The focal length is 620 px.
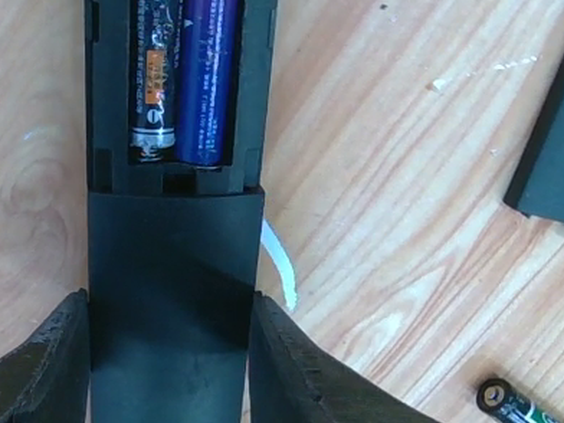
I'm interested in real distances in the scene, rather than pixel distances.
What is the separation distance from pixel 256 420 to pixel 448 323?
0.207ft

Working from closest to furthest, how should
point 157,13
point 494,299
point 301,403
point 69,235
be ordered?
point 301,403, point 157,13, point 69,235, point 494,299

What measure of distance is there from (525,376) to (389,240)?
0.055 meters

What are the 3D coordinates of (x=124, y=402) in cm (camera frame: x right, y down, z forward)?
(-3.6, 4.4, 13.7)

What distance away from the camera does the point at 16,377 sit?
86 mm

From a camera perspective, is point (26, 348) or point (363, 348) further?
point (363, 348)

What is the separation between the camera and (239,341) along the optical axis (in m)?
0.143

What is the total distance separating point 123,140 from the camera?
4.75 inches

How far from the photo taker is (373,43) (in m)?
0.135

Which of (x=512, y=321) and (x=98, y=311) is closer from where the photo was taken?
(x=98, y=311)

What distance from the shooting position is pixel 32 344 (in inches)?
3.97

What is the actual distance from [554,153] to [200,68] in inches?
3.09

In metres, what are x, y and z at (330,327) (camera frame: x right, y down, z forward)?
(0.011, 0.029, 0.159)

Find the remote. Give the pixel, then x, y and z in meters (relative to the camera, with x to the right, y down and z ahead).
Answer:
(177, 246), at (-0.022, 0.007, 0.128)

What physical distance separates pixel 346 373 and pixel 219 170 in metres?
0.050

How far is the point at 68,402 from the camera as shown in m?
0.087

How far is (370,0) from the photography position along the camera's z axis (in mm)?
132

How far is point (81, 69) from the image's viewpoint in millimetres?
129
